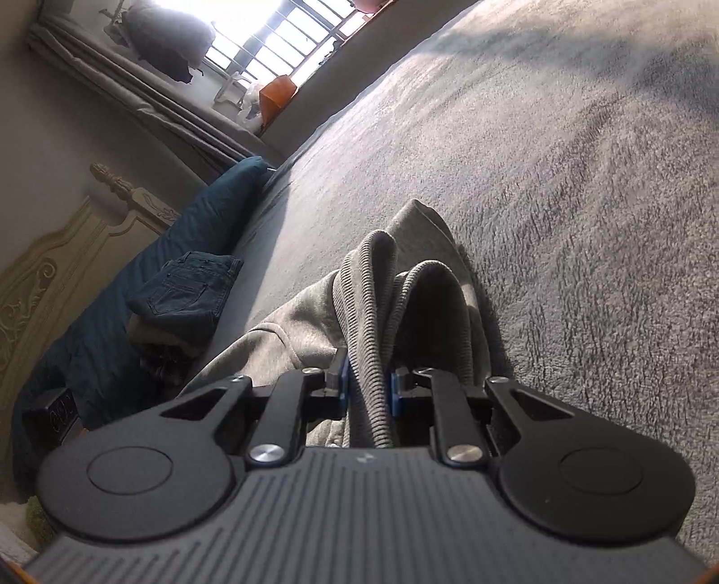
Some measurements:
the camera and point x=79, y=295 less than 49 centimeters apart?
no
How far does the camera sit from point x=605, y=238? Answer in cm. Leave out the unit.
12.7
What is the distance between the camera and the blue pillow at x=215, y=214? Answer in cm. Leave out the unit.
90.0
Depth order question: does point x=511, y=27 come after point x=293, y=144 going away from the camera?
no
